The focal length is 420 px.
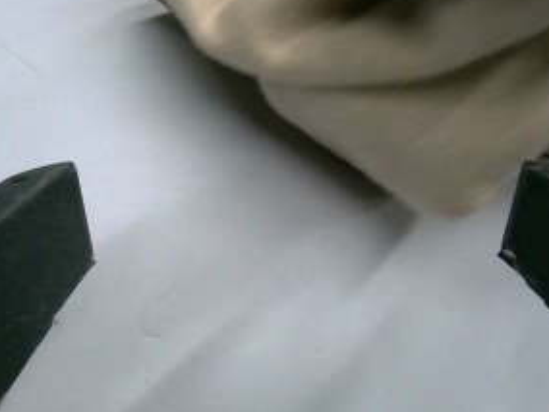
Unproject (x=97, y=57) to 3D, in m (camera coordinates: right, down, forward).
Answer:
(-0.089, -0.075, 0.212)

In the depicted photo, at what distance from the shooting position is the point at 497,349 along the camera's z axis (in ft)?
0.463

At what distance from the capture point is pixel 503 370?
136mm

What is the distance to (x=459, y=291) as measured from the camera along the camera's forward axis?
6.09 inches

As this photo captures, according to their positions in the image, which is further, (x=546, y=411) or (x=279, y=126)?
(x=279, y=126)

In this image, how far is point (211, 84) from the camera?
0.213 m

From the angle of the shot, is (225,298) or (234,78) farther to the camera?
(234,78)

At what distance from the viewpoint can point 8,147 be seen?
0.164 meters

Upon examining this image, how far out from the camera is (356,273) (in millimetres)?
151

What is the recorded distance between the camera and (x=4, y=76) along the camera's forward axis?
7.53 inches

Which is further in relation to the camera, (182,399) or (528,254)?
(182,399)

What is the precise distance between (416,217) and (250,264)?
76 millimetres

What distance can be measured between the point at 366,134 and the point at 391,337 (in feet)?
0.223

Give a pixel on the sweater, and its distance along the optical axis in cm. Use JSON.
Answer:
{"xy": [449, 88], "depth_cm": 13.2}

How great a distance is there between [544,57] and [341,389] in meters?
0.115

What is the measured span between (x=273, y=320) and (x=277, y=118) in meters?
0.106

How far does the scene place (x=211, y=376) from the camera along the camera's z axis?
11.9 cm

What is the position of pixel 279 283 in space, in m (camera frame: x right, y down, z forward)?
(0.002, 0.026, 0.143)
